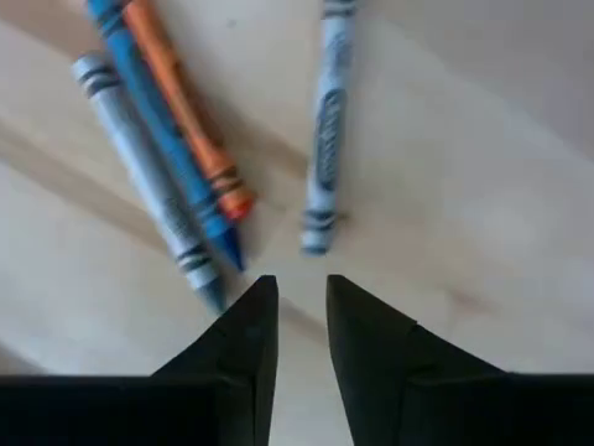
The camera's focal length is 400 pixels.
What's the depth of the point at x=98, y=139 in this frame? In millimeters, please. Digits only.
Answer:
125
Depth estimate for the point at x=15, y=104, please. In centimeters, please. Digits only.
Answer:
12.3
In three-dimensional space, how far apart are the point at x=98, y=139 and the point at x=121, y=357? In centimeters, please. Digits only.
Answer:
7.6
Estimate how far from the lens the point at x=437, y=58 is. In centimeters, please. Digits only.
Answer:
11.9
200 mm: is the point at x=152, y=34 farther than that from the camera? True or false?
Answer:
False
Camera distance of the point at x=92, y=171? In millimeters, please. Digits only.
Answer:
127
